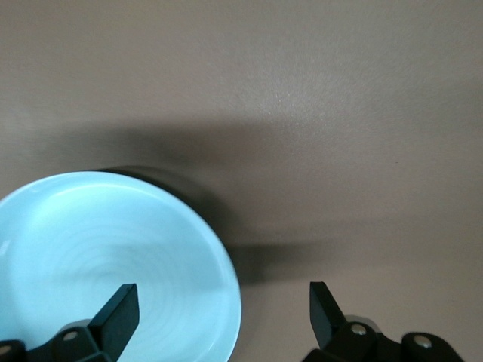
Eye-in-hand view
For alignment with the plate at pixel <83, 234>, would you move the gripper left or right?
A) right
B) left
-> B
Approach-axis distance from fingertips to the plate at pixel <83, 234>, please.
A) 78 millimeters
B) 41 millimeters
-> B
